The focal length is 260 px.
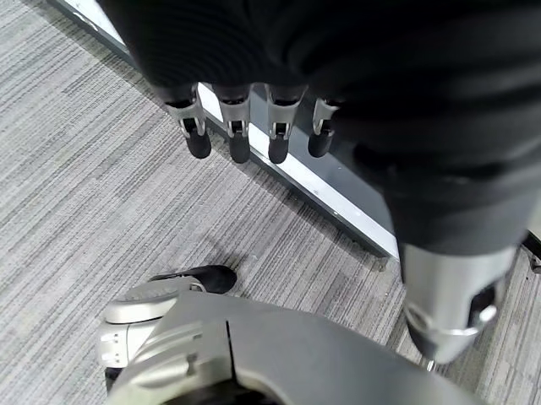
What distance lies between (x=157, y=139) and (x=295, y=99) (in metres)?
0.60

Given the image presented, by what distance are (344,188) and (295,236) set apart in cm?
18.5

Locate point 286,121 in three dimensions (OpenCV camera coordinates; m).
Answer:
(0.007, -0.056, 0.155)

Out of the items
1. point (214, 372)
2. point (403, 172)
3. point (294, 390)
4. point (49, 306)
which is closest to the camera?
point (403, 172)

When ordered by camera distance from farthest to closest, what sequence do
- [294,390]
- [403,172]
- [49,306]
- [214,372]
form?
[49,306] > [214,372] > [294,390] > [403,172]

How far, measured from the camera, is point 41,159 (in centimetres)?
55.9

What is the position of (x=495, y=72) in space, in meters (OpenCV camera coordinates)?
(0.031, -0.020, 0.037)

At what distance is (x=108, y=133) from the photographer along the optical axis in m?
0.61

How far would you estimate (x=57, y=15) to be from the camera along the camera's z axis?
63.2 cm

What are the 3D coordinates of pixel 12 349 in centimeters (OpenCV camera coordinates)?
(-48.6, 24.6, 47.8)

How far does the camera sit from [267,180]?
2.263 feet

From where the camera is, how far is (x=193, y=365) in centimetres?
11.2

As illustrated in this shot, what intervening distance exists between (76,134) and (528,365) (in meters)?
1.38

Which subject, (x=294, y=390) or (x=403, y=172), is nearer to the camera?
(x=403, y=172)

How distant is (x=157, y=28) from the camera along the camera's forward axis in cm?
5.9

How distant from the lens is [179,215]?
61.0 centimetres

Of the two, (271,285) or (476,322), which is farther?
(271,285)

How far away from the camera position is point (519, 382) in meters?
0.76

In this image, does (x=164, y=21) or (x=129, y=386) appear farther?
(x=129, y=386)

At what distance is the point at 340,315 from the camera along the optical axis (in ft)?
2.18

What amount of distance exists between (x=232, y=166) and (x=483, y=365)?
2.939 ft

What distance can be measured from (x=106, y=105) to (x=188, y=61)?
69.7cm
